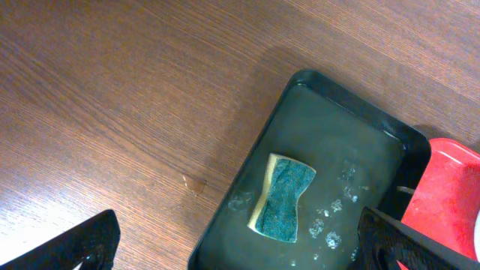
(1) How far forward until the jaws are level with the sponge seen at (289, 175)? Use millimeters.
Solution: 159mm ahead.
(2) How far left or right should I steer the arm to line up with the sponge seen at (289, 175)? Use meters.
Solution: It's 0.055m to the right.
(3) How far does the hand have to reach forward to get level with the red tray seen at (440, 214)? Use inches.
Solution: About 6.6in.
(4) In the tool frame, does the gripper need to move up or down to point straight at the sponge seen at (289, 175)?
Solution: Move the gripper down.
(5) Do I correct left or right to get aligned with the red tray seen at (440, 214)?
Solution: Going by the photo, right.
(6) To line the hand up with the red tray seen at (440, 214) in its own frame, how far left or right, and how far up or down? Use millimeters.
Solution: Go 261mm to the right and 160mm down.
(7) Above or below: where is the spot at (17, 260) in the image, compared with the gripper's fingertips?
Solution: In the image, the spot at (17, 260) is below the gripper's fingertips.
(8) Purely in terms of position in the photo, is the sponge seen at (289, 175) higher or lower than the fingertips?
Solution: The sponge seen at (289, 175) is higher in the photo.
